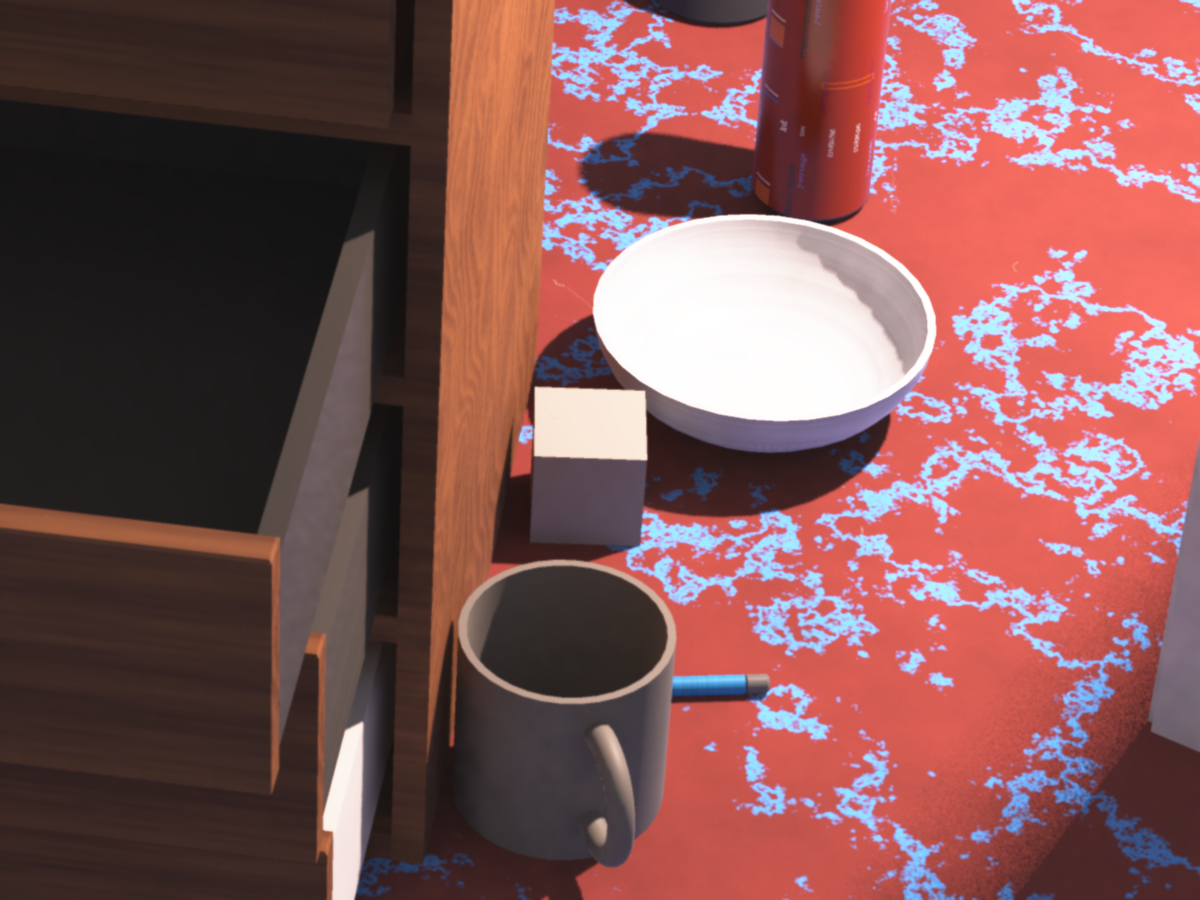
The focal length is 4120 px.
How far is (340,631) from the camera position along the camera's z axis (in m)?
1.334

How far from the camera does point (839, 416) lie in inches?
65.00

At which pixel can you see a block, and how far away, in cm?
(588, 466), 161.9 cm

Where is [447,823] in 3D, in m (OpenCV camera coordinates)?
(-0.056, 0.137, 1.514)

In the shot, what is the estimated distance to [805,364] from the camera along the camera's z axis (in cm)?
173.8

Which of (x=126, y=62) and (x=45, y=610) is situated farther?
(x=126, y=62)

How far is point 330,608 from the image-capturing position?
1.314m

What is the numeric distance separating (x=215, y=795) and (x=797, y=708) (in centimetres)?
32.8

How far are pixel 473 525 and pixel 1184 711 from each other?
279 millimetres

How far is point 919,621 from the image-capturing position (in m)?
1.617

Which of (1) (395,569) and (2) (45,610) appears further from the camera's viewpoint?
(1) (395,569)

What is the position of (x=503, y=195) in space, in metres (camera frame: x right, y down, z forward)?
(-0.035, -0.093, 1.503)

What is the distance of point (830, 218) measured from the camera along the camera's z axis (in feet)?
5.973

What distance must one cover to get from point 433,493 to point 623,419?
258 mm

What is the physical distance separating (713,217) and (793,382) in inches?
3.22

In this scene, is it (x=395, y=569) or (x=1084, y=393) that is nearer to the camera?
(x=395, y=569)

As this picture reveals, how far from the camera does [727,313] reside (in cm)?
175.5

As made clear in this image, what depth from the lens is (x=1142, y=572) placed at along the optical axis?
1.648 meters
